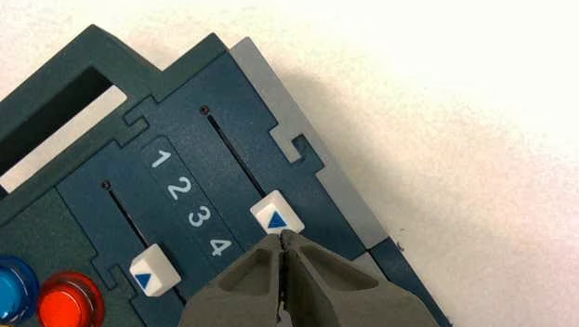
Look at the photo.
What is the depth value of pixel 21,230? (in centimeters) ~17 cm
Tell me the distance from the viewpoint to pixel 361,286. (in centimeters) ~9 cm
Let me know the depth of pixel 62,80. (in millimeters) ~170 mm
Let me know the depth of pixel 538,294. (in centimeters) ~24 cm
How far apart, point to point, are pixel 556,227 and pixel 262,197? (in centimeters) ~18 cm
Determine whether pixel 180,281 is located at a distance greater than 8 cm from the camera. yes
